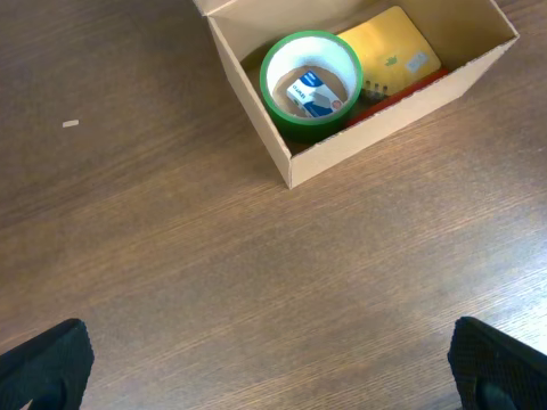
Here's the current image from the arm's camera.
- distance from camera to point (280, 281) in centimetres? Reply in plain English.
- 34.7 cm, roughly.
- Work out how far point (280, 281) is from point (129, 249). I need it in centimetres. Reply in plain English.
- That's roughly 15.1 cm.
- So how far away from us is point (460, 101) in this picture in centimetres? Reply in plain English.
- About 36.2 cm from the camera.
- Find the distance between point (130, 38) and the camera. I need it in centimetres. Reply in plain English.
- 39.7 cm, roughly.
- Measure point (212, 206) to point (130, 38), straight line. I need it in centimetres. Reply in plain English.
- Approximately 20.8 cm.
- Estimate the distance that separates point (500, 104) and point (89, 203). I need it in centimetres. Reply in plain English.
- Somewhere around 41.9 cm.
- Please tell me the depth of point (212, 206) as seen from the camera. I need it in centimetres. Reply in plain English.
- Roughly 36.2 cm from the viewpoint.
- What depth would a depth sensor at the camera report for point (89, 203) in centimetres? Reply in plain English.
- Roughly 37.0 cm.
